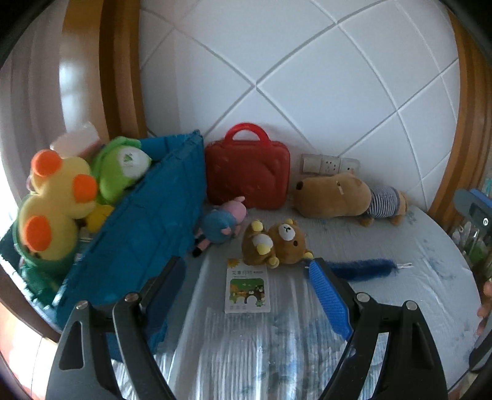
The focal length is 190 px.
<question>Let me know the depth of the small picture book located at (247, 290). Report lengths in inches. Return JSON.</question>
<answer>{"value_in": 16.9}</answer>
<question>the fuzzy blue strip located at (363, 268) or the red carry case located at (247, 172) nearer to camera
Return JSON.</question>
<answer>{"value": "fuzzy blue strip"}</answer>
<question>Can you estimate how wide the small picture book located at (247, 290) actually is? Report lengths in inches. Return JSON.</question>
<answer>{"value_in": 4.0}</answer>
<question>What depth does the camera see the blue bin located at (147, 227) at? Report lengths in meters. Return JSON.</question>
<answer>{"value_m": 0.247}</answer>
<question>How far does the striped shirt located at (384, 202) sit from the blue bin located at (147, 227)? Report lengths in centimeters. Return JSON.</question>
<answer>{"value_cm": 74.4}</answer>
